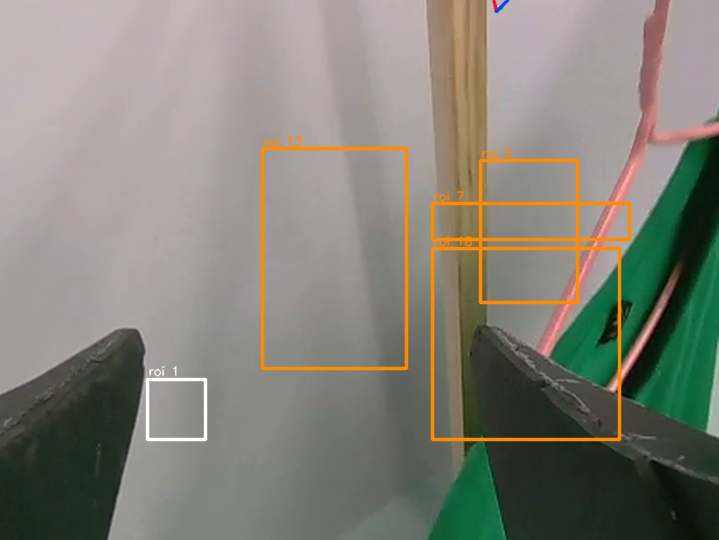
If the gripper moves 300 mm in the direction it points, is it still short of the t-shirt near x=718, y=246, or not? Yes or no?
No
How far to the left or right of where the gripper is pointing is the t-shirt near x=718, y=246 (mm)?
With respect to the gripper tips, the lateral displacement of the t-shirt near x=718, y=246 is 195 mm right.
